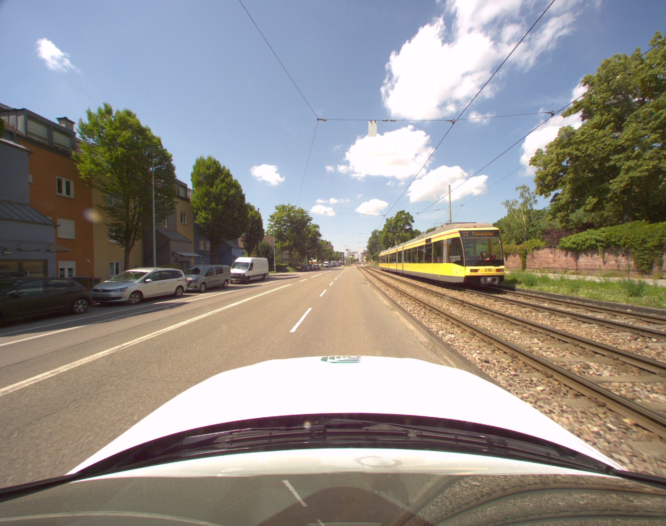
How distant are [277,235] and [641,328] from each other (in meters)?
53.1

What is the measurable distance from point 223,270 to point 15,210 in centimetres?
1086

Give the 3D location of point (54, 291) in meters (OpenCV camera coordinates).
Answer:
(-10.06, 1.06, 8.85)

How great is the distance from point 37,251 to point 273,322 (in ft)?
49.8

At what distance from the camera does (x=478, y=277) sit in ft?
38.2

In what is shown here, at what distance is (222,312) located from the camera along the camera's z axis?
310 inches

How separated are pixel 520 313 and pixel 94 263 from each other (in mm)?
25357

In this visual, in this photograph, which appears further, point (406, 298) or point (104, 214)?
point (104, 214)

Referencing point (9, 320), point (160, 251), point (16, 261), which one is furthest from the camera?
point (160, 251)

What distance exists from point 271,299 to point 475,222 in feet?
34.4

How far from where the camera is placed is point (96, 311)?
1031 centimetres

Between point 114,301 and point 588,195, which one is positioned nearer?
point 114,301

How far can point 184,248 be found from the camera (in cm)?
2396

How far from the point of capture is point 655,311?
6425 millimetres

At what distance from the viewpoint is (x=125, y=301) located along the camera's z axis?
1159 cm

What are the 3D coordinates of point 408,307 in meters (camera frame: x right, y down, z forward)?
(2.30, 1.48, 8.10)

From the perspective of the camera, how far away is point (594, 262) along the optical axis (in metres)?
15.9

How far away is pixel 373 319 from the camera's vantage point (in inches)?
268

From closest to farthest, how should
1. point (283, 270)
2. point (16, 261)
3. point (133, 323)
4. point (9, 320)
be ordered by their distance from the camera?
point (133, 323) < point (9, 320) < point (16, 261) < point (283, 270)

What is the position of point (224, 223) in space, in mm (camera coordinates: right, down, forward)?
(-13150, -4363, 29010)

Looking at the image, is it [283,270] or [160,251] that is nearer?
[160,251]

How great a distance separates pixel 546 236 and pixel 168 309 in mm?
25947

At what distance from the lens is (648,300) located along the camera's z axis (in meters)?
7.07
